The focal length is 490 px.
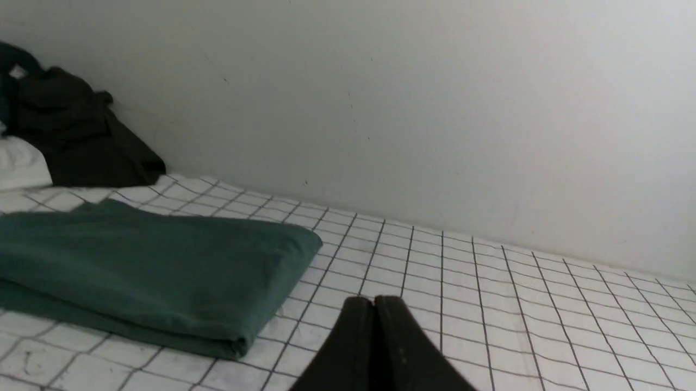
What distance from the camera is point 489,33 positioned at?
653 mm

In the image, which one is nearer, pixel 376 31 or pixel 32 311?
pixel 32 311

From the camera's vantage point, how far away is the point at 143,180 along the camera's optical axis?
2.406ft

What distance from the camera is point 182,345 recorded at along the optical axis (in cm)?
41.0

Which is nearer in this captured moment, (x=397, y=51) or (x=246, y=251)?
(x=246, y=251)

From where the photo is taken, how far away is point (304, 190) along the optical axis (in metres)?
0.790

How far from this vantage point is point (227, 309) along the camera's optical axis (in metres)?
0.426

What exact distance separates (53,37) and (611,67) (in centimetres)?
82.5

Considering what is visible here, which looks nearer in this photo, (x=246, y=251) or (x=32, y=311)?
(x=32, y=311)

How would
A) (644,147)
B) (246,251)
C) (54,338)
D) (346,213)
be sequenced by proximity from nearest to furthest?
(54,338) < (246,251) < (644,147) < (346,213)

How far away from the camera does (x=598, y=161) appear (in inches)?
27.13

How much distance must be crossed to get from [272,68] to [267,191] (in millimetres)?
195

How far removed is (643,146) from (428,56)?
12.39 inches

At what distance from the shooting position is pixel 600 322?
574 millimetres

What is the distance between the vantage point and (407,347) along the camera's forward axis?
0.293 ft

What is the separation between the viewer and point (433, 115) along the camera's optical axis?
70.9cm

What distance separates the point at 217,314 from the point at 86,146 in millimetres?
448

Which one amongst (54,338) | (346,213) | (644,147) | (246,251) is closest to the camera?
(54,338)

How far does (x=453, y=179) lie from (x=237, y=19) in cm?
39.2

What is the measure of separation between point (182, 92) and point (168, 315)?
45.8cm

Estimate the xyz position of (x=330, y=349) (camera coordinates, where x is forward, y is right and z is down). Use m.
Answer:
(0.090, -0.005, 0.026)

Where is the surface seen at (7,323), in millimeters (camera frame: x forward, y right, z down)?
(411, -292, 99)

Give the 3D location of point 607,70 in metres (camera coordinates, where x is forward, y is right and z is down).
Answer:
(0.641, 0.322, -0.173)
